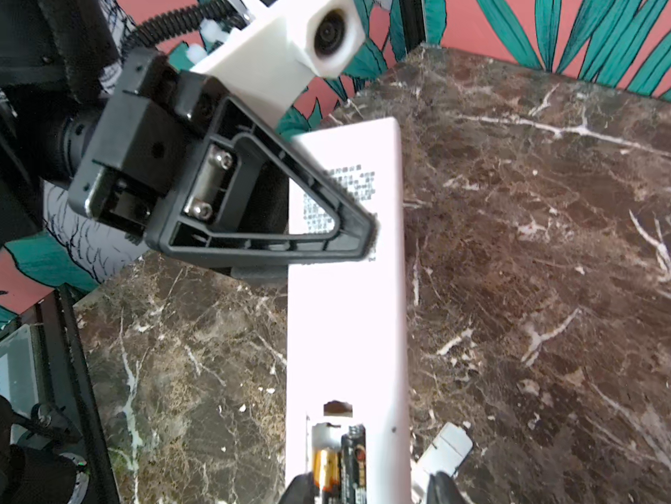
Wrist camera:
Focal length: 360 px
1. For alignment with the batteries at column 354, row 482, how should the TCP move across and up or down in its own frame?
left 0.1 in / down 1.1 in
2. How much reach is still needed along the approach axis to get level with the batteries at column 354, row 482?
1.0 in
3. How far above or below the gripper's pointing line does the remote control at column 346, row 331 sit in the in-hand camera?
up 0.4 in
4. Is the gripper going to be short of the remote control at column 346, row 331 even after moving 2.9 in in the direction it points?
no
